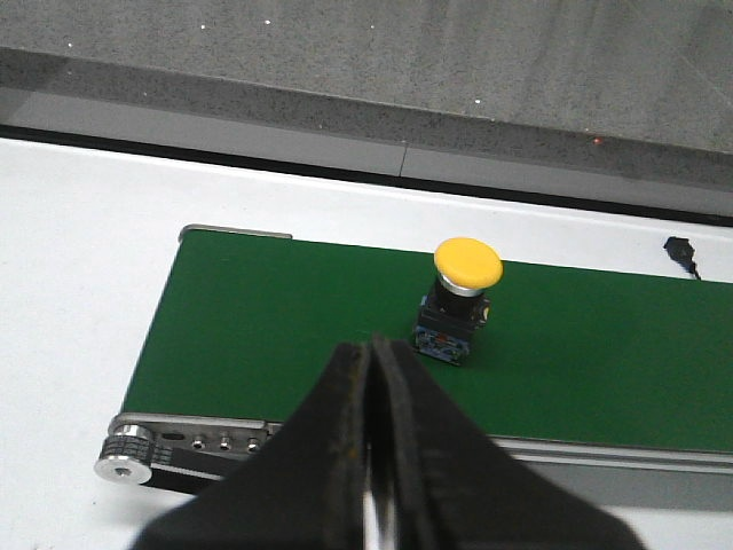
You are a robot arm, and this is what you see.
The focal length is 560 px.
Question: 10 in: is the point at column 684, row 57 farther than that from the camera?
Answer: Yes

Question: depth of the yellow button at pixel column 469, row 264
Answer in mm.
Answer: Approx. 313 mm

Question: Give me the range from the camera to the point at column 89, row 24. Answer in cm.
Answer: Approx. 57.2 cm

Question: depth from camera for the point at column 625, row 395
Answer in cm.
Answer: Approx. 35.6 cm

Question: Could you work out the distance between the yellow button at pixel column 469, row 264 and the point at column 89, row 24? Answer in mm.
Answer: Approx. 484 mm

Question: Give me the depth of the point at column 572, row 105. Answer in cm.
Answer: Approx. 60.6 cm

